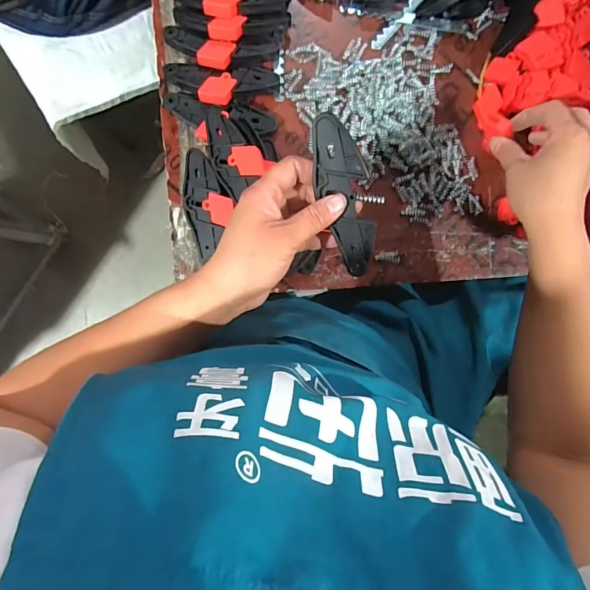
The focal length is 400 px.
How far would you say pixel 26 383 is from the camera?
28.9 centimetres

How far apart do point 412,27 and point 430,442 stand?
0.466 metres

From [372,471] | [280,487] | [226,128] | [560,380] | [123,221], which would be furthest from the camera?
[123,221]

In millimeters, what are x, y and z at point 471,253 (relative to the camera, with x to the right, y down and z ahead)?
(213, -49, 477)

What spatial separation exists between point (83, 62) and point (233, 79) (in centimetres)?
41.5

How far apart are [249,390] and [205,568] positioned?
3.18 inches

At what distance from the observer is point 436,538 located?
17.6 centimetres

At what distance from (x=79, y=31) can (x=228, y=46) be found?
39.7cm

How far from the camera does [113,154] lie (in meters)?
1.110

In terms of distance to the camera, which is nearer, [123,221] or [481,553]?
[481,553]

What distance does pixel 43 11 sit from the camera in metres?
0.610

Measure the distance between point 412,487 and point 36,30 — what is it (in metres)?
0.840

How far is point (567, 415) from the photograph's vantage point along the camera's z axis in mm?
331

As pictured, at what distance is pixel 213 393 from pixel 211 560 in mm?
73

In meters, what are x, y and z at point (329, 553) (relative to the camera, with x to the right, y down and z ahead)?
(0.014, 0.106, 0.161)

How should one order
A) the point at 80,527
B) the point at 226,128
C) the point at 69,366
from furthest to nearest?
1. the point at 226,128
2. the point at 69,366
3. the point at 80,527

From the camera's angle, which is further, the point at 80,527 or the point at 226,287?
the point at 226,287

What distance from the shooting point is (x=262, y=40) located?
45.0 centimetres

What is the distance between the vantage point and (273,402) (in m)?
0.197

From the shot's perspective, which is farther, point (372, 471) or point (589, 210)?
point (589, 210)

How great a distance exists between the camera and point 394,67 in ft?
1.512

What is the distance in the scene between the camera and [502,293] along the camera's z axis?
0.483 meters

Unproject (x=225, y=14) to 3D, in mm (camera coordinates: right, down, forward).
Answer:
(-76, -303, 434)
